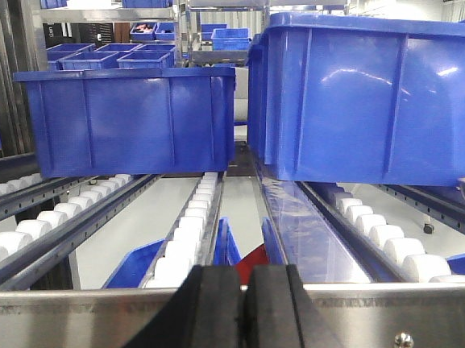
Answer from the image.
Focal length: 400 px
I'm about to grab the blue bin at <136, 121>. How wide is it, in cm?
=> Just about 16.5 cm.
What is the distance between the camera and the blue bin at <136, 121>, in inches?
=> Around 24.9 in.
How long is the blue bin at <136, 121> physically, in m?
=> Approximately 0.319 m.
